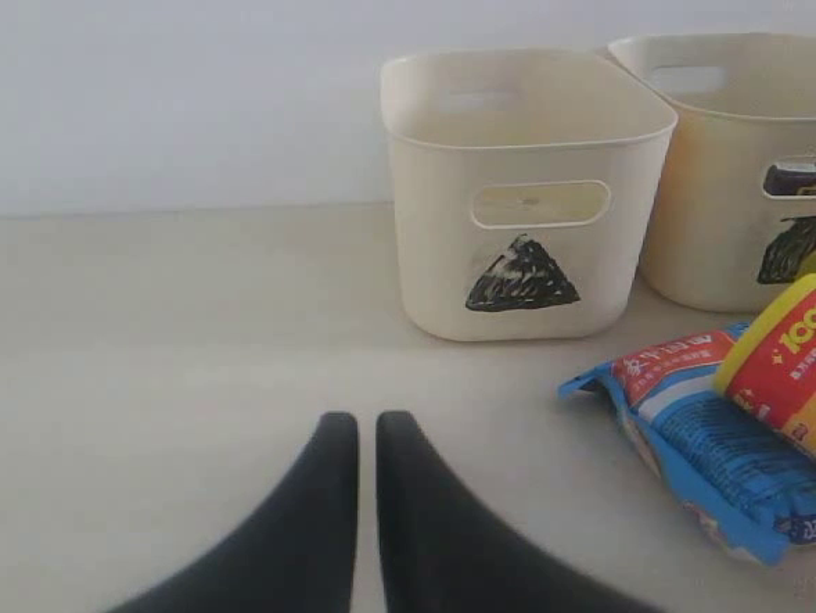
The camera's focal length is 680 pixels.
(1) tcp to the blue packet @ <719, 444> along the approach axis, how far
Give it in centimetres.
Solution: About 16.5 centimetres, forward only.
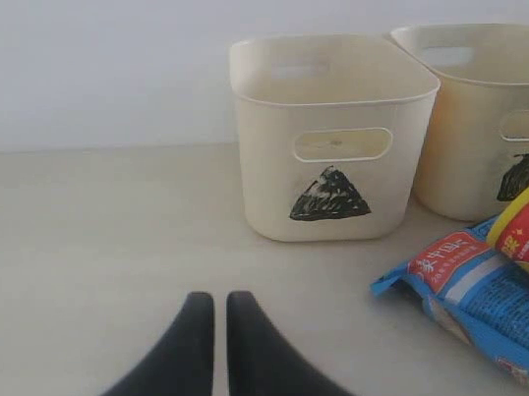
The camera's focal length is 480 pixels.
(2) tcp to the triangle bin @ <264, 167> along the approach axis, how far
Give it in centimetres.
Solution: About 30.5 centimetres, forward only.
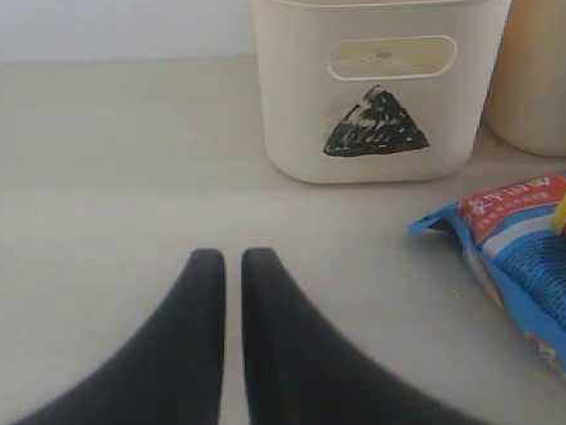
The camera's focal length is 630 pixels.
(3) tcp to the triangle bin @ <379, 61> along the approach axis, how far
Give it in centimetres.
Solution: About 38.2 centimetres, forward only.
